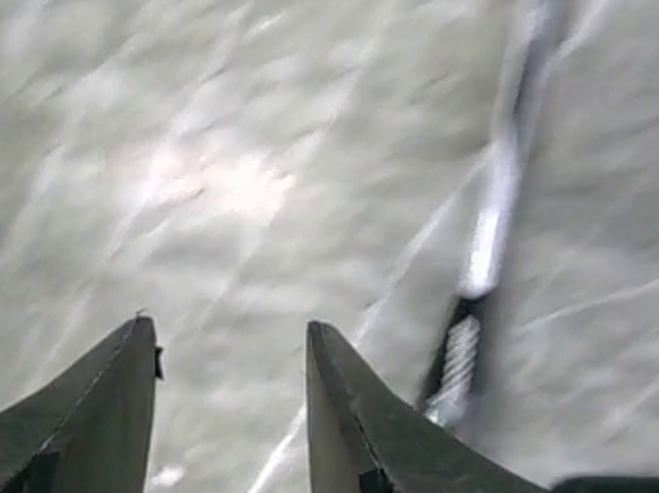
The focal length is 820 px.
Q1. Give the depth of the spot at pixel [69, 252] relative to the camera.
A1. 246 mm

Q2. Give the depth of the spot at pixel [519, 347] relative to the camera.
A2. 232 mm

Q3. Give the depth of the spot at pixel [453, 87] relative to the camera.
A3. 211 mm

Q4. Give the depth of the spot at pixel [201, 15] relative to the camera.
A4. 216 mm

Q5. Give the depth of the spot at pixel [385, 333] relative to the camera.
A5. 238 mm

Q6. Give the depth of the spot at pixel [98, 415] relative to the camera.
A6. 99 mm

